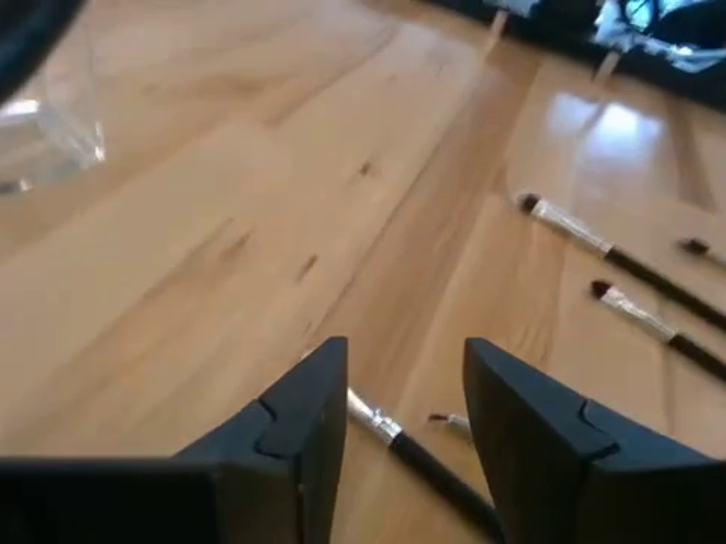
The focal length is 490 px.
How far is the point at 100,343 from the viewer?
0.142 metres

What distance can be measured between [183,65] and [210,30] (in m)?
0.058

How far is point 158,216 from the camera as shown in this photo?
0.185 metres

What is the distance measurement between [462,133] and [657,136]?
0.578 feet

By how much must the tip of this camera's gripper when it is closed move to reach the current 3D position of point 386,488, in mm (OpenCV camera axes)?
(-4, 38, 21)

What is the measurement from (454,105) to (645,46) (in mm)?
252

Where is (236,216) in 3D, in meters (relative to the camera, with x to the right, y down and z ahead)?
(-0.050, -0.022, 0.195)

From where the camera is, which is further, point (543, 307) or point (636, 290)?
point (636, 290)

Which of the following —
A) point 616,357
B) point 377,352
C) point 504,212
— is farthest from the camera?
point 504,212

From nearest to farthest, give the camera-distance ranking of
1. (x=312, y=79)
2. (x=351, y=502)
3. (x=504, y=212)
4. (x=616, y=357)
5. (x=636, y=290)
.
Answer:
(x=351, y=502), (x=616, y=357), (x=636, y=290), (x=504, y=212), (x=312, y=79)

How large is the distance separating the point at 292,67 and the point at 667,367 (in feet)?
0.849

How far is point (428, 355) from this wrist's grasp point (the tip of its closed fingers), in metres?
0.058

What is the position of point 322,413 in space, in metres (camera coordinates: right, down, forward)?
(-0.006, 0.021, 0.073)

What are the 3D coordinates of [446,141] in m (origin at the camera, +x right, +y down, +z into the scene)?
(0.048, -0.075, 0.281)

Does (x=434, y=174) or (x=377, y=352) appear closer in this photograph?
(x=377, y=352)

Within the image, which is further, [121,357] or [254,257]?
[254,257]

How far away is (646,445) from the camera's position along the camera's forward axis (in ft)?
0.201

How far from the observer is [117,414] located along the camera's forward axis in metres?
0.129

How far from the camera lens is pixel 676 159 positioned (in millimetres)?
339

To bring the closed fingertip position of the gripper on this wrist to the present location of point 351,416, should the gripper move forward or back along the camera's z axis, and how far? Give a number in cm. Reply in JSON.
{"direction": "forward", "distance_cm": 3.4}

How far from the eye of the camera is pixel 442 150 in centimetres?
27.2

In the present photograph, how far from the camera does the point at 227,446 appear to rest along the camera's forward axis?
0.061m

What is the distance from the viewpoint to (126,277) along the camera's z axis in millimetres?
161

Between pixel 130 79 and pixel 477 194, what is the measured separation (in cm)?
18.7

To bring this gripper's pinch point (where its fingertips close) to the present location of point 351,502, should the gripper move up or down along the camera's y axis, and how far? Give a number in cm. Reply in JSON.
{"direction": "down", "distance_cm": 4.0}

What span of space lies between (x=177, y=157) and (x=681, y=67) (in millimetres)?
452

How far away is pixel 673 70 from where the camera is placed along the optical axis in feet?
1.446
